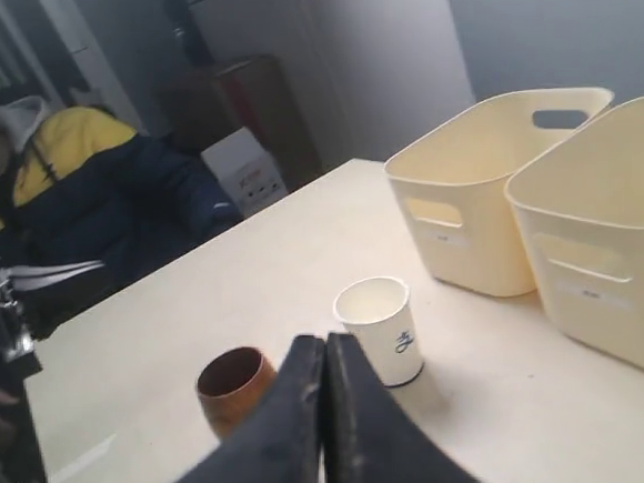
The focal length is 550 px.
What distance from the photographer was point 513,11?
104.0 centimetres

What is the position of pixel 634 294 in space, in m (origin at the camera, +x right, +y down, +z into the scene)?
(0.227, 0.039, 0.400)

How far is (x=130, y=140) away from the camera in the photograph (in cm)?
124.7

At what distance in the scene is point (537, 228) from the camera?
1.437ft

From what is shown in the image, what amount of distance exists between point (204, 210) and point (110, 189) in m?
0.217

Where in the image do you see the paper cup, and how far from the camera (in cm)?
[382,331], 47.7 cm

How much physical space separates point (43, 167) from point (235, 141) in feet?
2.574

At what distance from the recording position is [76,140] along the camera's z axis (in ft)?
3.899

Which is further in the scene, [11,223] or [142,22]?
[142,22]

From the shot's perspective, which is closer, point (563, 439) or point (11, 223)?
point (563, 439)

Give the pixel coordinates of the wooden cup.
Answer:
(234,389)

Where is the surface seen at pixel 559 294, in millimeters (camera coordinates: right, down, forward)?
(202, 45, 468)

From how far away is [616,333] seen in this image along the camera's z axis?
1.445 ft

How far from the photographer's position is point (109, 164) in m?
1.218

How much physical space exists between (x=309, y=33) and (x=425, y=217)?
141.1 cm

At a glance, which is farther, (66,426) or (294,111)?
(294,111)

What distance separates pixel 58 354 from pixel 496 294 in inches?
24.92

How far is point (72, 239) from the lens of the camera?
1.182m

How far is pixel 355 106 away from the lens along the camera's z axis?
5.942 feet
